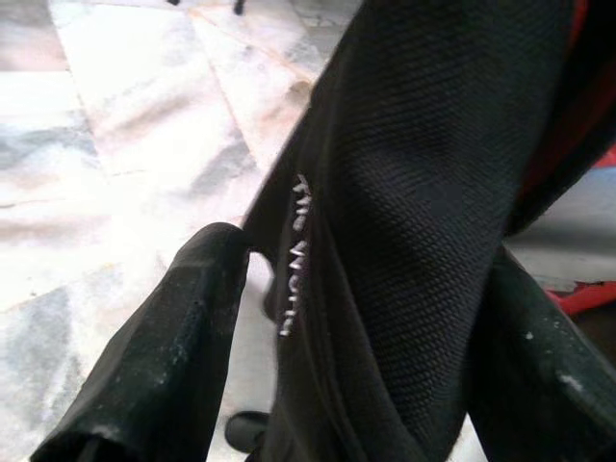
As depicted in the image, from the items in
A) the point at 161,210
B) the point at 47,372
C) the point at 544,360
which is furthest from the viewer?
the point at 161,210

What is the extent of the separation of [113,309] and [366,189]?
0.776 meters

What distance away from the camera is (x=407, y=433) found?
0.060 meters

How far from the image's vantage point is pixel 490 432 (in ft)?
0.208

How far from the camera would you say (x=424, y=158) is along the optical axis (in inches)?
2.39

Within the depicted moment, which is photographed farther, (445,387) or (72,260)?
(72,260)

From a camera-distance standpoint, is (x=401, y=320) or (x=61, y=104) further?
(x=61, y=104)

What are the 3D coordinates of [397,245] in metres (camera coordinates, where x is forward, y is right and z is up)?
(0.061, 0.014, -0.002)

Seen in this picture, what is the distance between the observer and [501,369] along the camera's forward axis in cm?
6.2

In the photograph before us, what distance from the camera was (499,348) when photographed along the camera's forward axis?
0.063m

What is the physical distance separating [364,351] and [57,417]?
0.783 metres

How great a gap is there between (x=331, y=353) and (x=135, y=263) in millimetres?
781

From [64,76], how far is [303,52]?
59.1cm

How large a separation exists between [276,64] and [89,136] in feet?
1.630

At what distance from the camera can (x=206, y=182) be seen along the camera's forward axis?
0.864 m

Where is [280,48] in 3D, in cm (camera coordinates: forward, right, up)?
(105.0, -7.2, 50.5)

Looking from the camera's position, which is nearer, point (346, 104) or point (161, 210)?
point (346, 104)

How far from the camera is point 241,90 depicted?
972 mm

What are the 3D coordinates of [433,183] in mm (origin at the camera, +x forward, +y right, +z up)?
(61, 20, 8)

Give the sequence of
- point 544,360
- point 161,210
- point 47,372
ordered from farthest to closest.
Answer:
1. point 161,210
2. point 47,372
3. point 544,360

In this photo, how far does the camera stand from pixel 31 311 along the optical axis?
2.263ft

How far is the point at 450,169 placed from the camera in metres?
0.061

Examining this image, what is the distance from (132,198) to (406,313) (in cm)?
84.3
